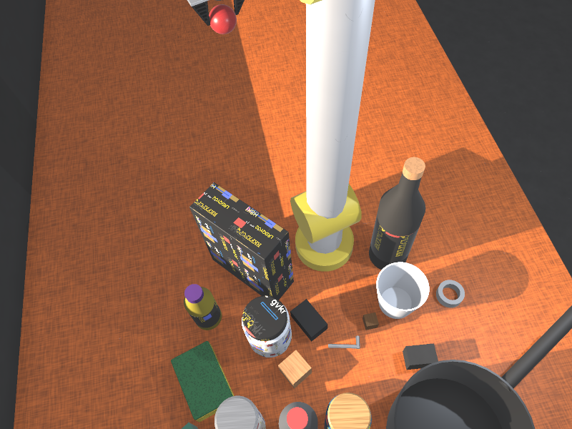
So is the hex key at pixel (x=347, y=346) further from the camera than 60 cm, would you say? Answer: yes
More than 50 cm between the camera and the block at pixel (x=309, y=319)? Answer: yes
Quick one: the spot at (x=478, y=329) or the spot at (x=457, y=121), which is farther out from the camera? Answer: Probably the spot at (x=457, y=121).
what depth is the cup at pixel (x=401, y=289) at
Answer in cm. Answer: The camera is 91.1 cm from the cup at pixel (x=401, y=289).
